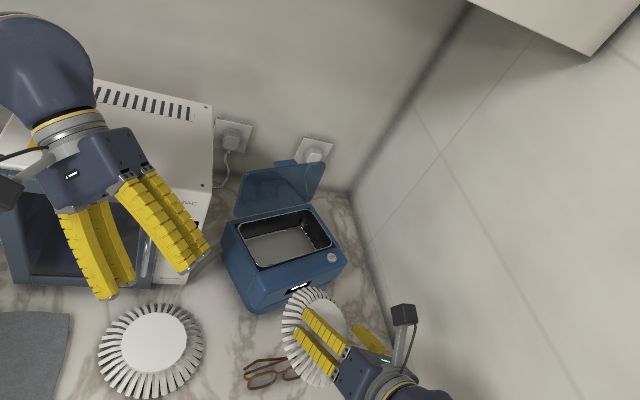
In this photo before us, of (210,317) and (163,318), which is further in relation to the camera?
(210,317)

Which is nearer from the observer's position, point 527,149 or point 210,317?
point 527,149

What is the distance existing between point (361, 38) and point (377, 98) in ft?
0.515

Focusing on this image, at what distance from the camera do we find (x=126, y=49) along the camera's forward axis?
27.66 inches

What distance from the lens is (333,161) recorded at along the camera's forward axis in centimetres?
101.2

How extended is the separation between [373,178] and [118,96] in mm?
622

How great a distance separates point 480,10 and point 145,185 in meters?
0.692

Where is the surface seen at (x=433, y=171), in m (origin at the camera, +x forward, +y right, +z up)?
(0.785, 0.238, 0.060)

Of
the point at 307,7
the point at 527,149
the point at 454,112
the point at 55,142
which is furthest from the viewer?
the point at 454,112

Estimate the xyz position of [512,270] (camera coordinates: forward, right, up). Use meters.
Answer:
(0.584, 0.300, -0.110)

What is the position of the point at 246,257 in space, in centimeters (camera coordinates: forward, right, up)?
(70.4, -13.8, -10.8)

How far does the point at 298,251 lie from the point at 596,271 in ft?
1.780

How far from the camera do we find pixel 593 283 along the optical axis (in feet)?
1.563

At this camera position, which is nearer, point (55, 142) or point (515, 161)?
point (55, 142)

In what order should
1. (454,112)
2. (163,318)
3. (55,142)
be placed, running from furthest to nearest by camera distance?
1. (454,112)
2. (163,318)
3. (55,142)

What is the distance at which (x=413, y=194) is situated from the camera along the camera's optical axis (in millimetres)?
836

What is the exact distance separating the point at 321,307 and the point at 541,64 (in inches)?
20.38

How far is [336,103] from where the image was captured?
2.868 ft

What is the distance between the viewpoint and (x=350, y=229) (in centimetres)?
102.1

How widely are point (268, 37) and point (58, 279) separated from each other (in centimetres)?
56.9

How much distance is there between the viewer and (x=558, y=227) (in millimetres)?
527

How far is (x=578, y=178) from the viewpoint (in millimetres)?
511

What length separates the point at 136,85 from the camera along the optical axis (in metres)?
0.758
